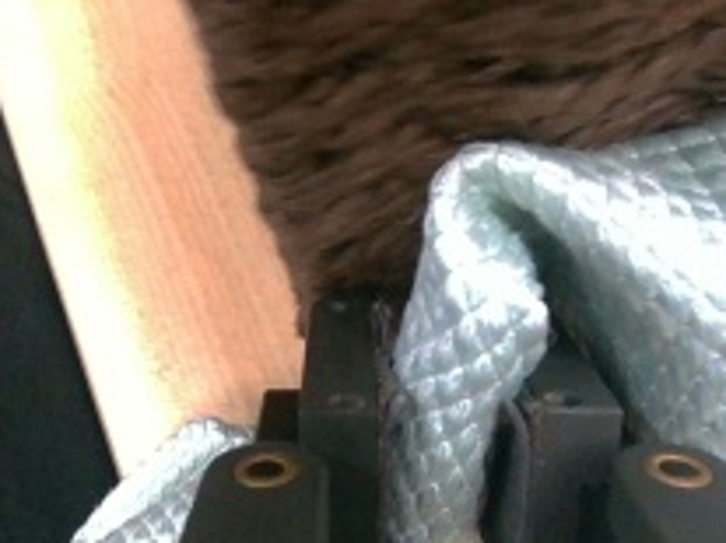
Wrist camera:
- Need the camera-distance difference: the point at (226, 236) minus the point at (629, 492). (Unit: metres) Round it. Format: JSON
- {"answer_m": 0.08}
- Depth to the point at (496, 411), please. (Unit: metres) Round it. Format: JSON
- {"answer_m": 0.08}
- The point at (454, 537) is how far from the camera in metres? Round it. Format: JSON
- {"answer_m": 0.08}
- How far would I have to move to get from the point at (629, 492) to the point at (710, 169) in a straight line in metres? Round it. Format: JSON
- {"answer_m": 0.04}
